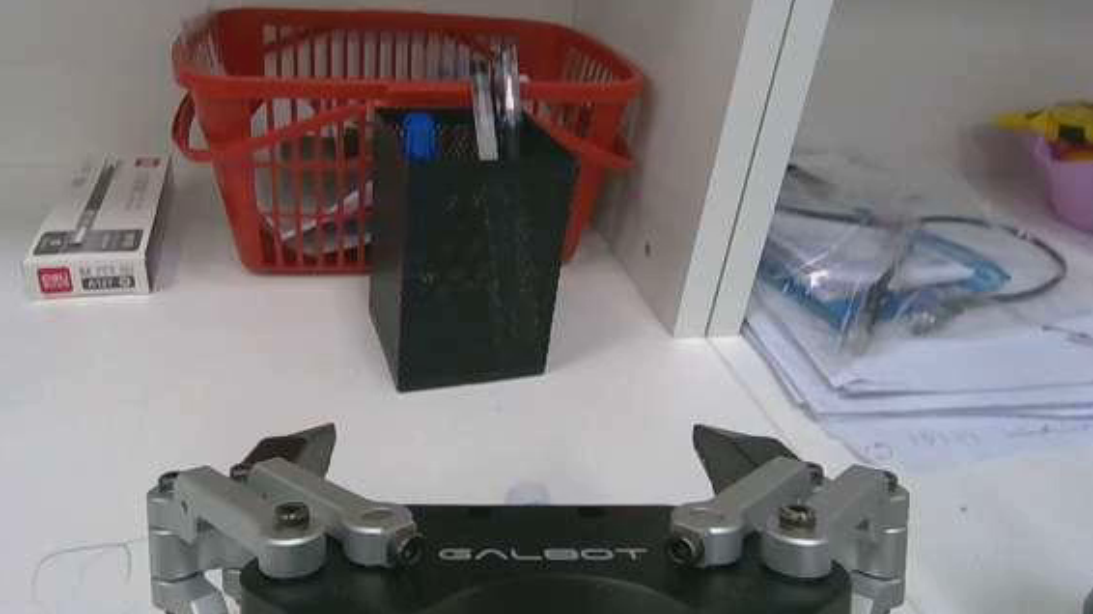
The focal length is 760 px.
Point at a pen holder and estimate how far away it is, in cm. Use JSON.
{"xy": [470, 230], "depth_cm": 31.0}
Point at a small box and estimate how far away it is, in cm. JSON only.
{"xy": [95, 246], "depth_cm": 38.8}
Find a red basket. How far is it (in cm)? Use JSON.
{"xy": [284, 85], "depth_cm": 35.0}
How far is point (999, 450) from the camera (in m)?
0.333
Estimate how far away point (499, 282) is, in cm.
32.7
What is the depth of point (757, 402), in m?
0.355
